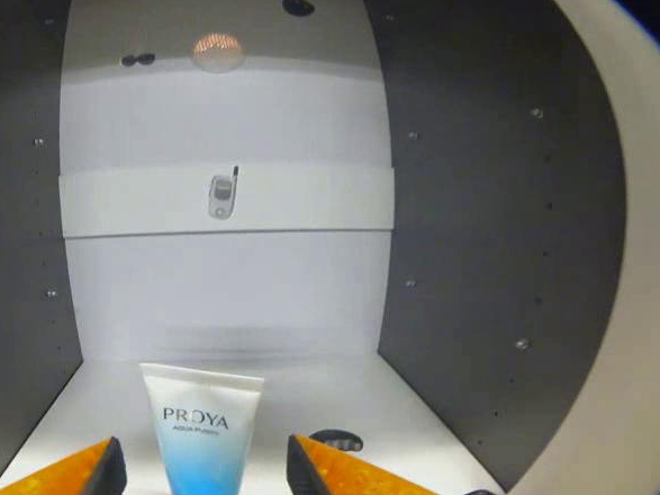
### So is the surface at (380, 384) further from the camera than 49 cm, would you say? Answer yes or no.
no

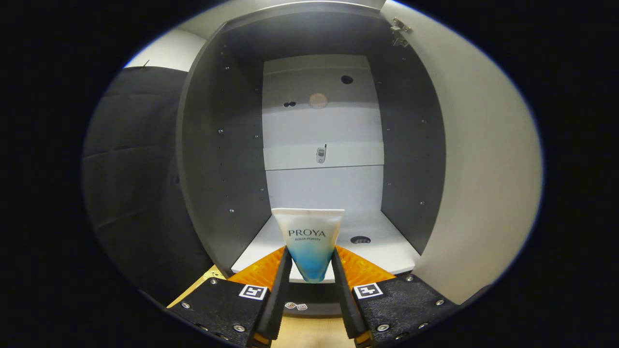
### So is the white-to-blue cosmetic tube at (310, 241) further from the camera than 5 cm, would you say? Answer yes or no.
yes

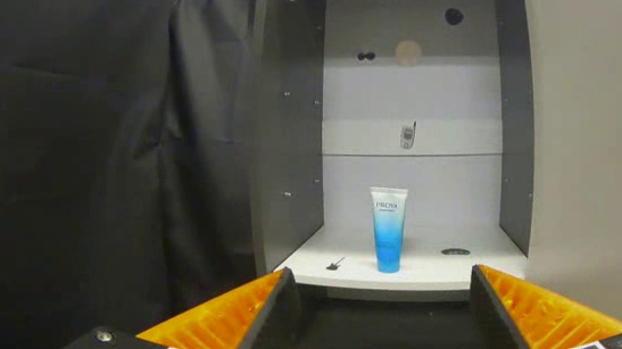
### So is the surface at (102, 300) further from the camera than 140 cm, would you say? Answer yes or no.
no

